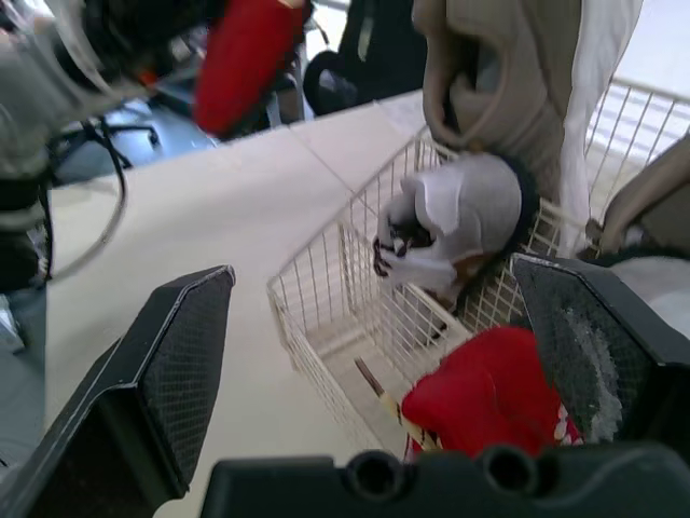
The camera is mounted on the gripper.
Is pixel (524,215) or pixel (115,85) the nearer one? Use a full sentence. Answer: Measured from the camera, the closer of pixel (524,215) and pixel (115,85) is pixel (524,215).
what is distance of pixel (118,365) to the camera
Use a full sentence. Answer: Along the camera's viewing axis, pixel (118,365) is 6.2cm out.
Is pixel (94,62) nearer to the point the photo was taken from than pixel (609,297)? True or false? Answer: false
